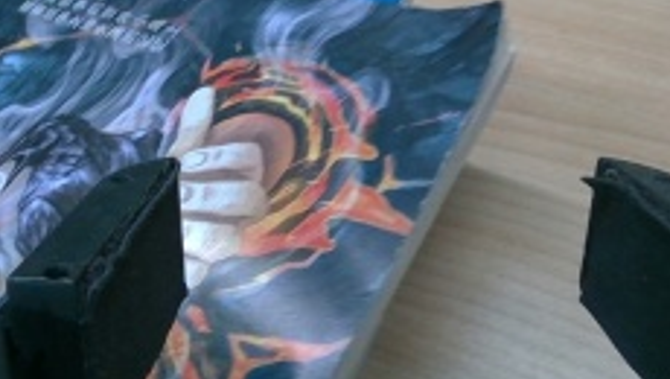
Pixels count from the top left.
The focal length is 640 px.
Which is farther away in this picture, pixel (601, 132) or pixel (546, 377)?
Pixel (601, 132).
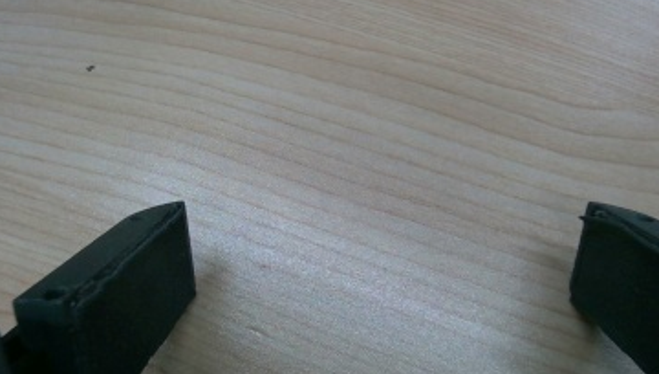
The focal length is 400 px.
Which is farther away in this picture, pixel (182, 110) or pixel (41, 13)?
Pixel (41, 13).
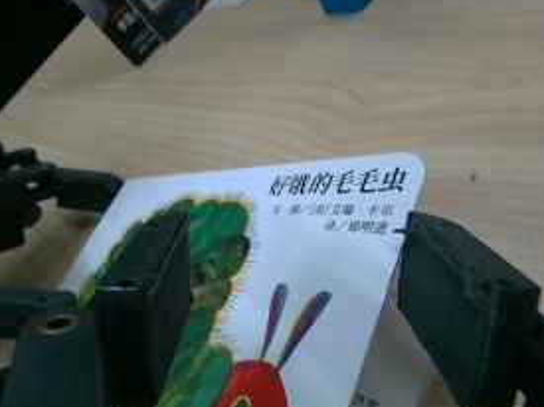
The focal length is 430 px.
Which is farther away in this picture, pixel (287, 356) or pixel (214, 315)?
Pixel (214, 315).
